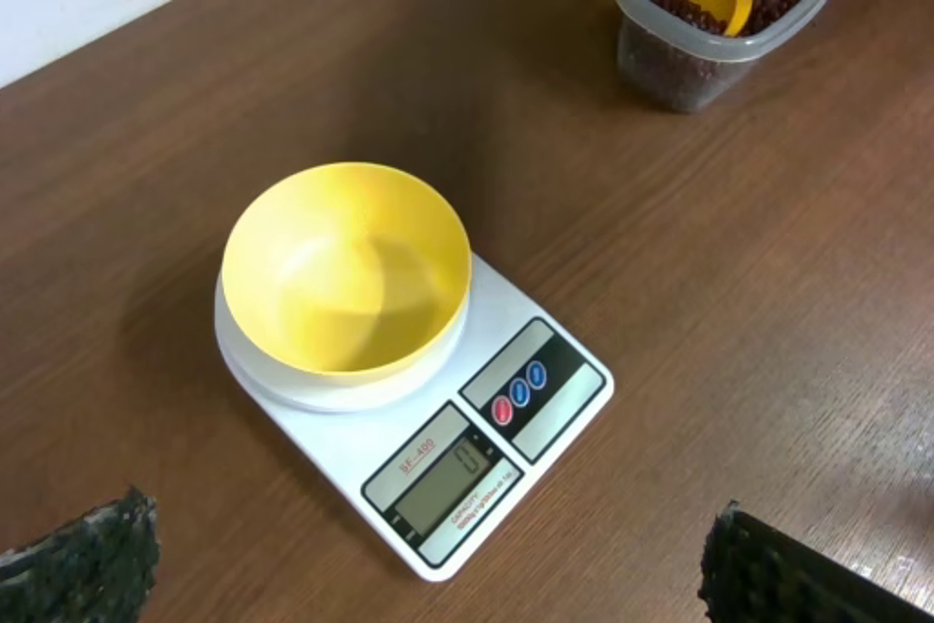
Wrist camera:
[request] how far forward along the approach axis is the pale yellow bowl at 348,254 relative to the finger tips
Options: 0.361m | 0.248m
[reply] 0.248m
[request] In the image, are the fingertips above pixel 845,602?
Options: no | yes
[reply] yes
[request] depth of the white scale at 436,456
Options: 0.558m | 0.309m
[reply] 0.309m
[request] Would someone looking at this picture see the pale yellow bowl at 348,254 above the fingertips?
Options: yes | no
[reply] yes
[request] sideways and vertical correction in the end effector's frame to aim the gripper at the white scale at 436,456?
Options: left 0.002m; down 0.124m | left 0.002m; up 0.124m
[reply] left 0.002m; down 0.124m
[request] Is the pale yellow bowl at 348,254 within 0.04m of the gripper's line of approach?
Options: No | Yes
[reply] No
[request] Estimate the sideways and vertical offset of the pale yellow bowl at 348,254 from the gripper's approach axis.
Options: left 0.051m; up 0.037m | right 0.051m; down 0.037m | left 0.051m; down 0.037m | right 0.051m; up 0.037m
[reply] left 0.051m; down 0.037m
